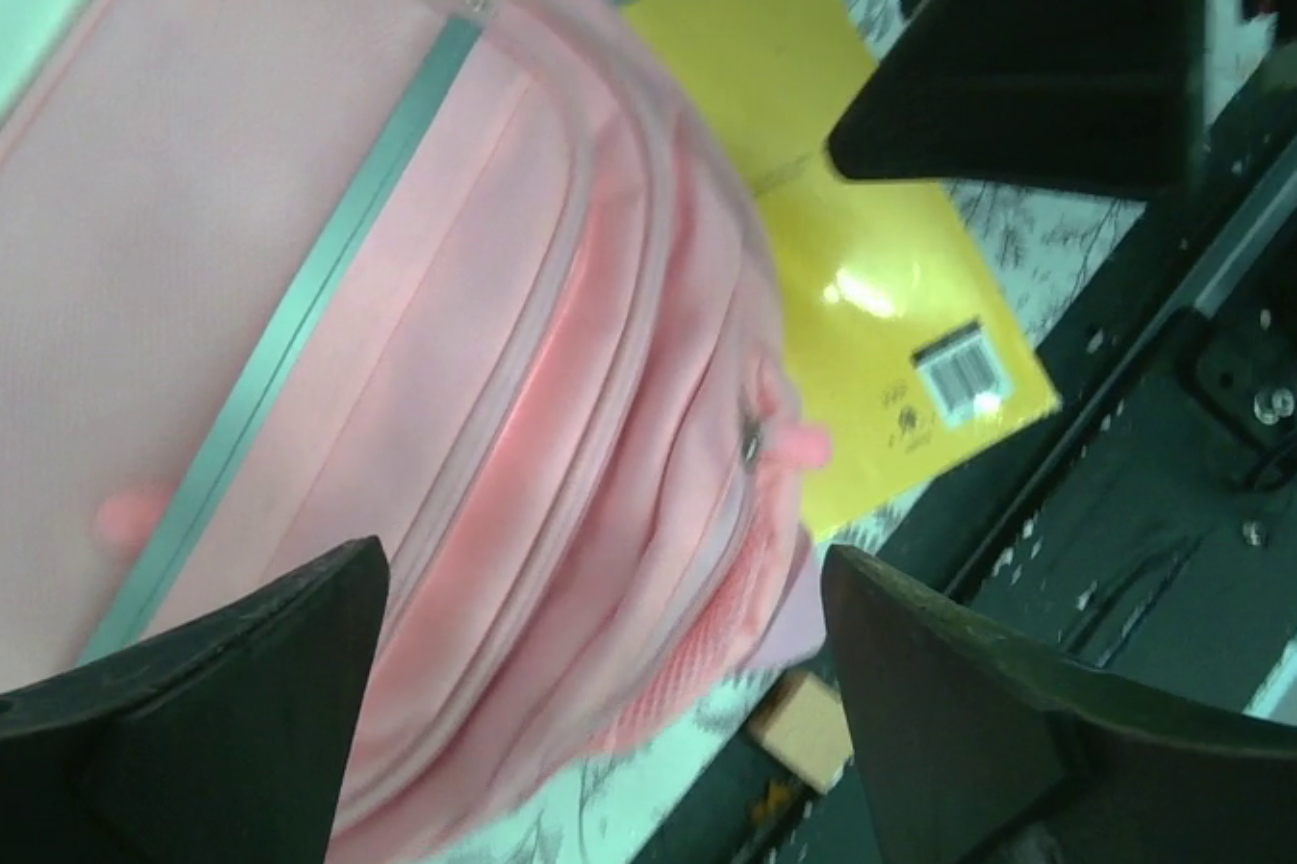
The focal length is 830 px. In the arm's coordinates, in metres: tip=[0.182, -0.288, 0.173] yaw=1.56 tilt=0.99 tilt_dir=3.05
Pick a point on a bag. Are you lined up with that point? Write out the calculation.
Bag: at (364, 374)
Where the gripper would land if it went straight down: (563, 560)
Error right in the picture ≈ -0.050 m
Error up in the picture ≈ 0.045 m
Picture right, in the arm's axes = (cos(yaw), sin(yaw)) = (cos(1.56), sin(1.56)) = (0.011, 1.000)
Picture up, in the arm's axes = (-sin(yaw), cos(yaw)) = (-1.000, 0.011)
Move = error right × picture right + error up × picture up = -0.050 × (0.011, 1.000) + 0.045 × (-1.000, 0.011) = (-0.046, -0.050) m
New position = tip + move = (0.182, -0.288) + (-0.046, -0.050) = (0.136, -0.338) m
Distance to move = √((-0.046)² + (-0.050)²) = 0.068 m
Lined up (within 0.02 m)? 0.068 ≥ 0.02, so no
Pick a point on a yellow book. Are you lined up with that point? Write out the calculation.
Yellow book: at (884, 316)
Where the gripper would land if it went straight down: (563, 560)
Error right in the picture ≈ 0.128 m
Error up in the picture ≈ 0.092 m
Picture right, in the arm's axes = (cos(yaw), sin(yaw)) = (cos(1.56), sin(1.56)) = (0.011, 1.000)
Picture up, in the arm's axes = (-sin(yaw), cos(yaw)) = (-1.000, 0.011)
Move = error right × picture right + error up × picture up = 0.128 × (0.011, 1.000) + 0.092 × (-1.000, 0.011) = (-0.091, 0.129) m
New position = tip + move = (0.182, -0.288) + (-0.091, 0.129) = (0.091, -0.159) m
Distance to move = √((-0.091)² + 0.129²) = 0.158 m
Lined up (within 0.02 m)? 0.158 ≥ 0.02, so no
